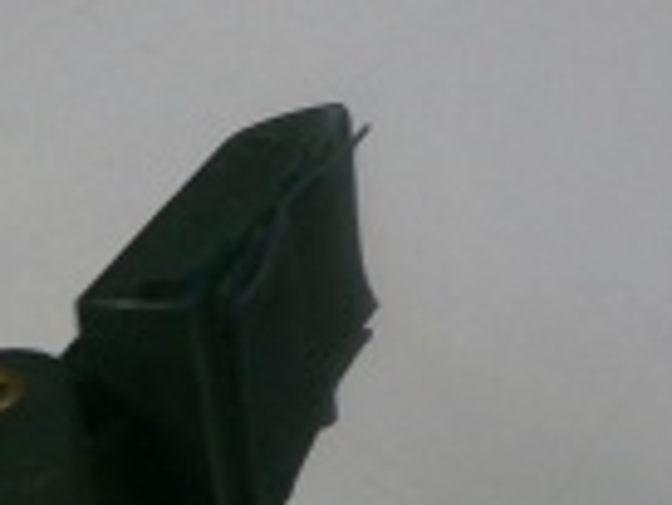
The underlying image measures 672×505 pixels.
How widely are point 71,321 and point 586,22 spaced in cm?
17.0

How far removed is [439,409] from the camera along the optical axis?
0.239 metres

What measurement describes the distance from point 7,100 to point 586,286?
172 millimetres

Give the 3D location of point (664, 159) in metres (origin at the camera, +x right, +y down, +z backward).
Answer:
(0.089, -0.025, -0.280)

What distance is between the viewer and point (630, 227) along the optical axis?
10.48 inches

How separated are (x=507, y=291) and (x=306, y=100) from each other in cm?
9.0

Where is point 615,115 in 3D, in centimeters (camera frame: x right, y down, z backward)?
(7.9, -3.9, -29.4)

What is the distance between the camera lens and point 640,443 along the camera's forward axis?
226mm

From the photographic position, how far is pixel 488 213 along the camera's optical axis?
0.904 feet

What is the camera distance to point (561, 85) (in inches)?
12.00

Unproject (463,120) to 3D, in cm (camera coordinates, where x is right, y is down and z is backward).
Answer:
(3.6, -3.7, -29.9)

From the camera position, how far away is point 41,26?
0.346 m

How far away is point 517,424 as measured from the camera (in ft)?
0.767

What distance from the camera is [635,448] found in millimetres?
225

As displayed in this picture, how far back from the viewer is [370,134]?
0.299 meters

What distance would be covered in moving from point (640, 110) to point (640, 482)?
11.8 cm
